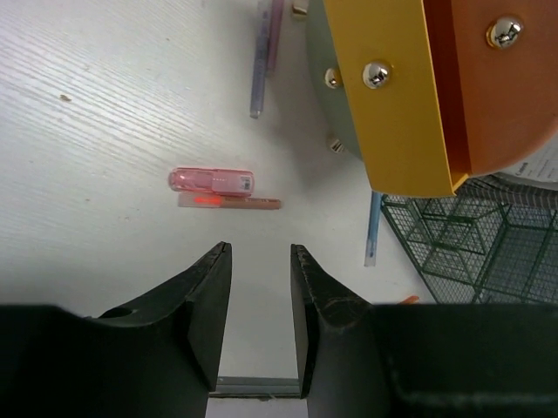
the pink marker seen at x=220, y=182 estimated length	8.5 cm
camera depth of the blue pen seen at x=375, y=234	49.3 cm
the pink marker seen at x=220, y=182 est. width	2.2 cm
